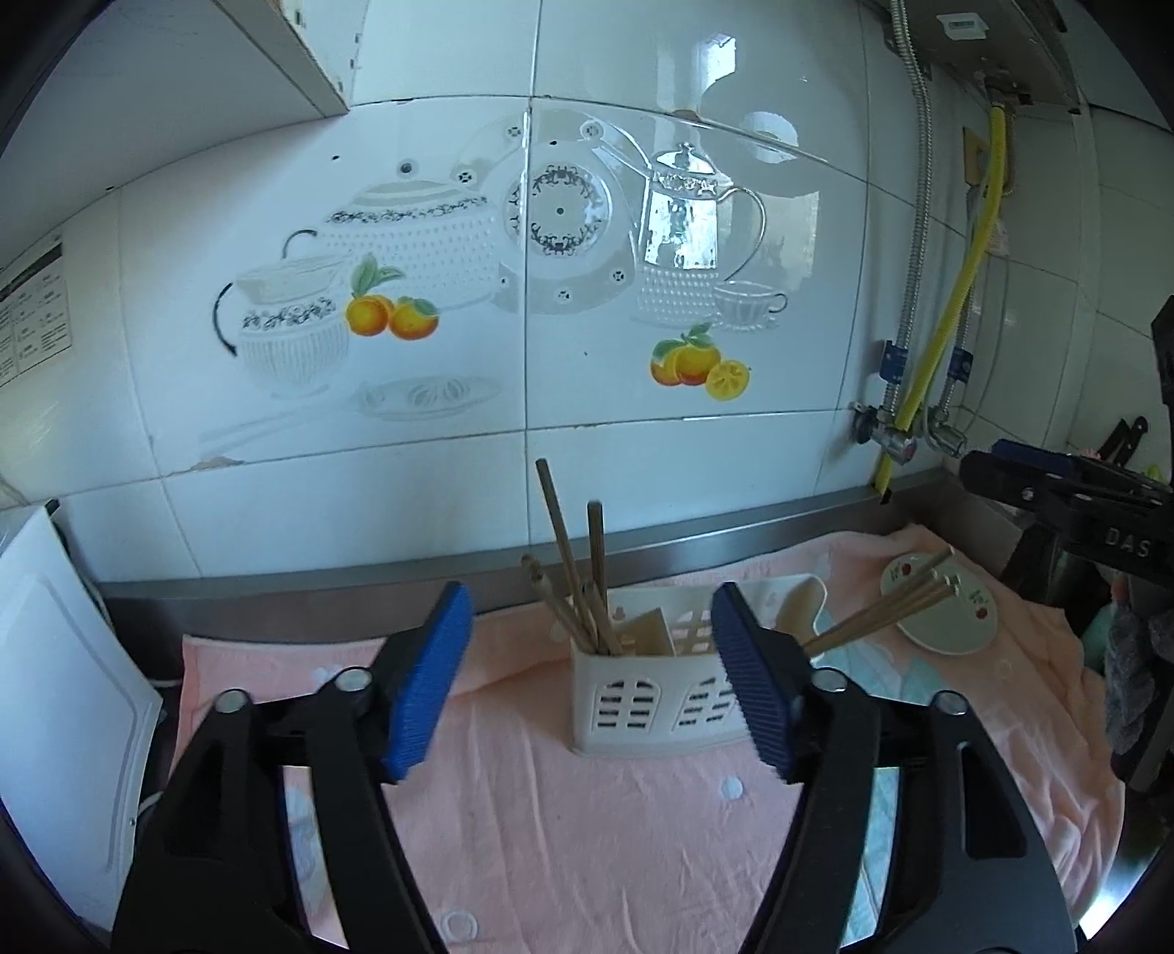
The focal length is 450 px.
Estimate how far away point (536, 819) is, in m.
0.266
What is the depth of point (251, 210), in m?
0.196
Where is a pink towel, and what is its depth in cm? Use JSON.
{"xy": [532, 846], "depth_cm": 24.5}
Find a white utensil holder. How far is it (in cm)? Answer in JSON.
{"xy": [633, 707], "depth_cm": 28.5}
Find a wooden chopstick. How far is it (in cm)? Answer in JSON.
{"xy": [540, 465], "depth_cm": 28.4}
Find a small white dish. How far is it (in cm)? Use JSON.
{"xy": [963, 624], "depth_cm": 40.7}
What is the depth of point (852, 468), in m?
0.490
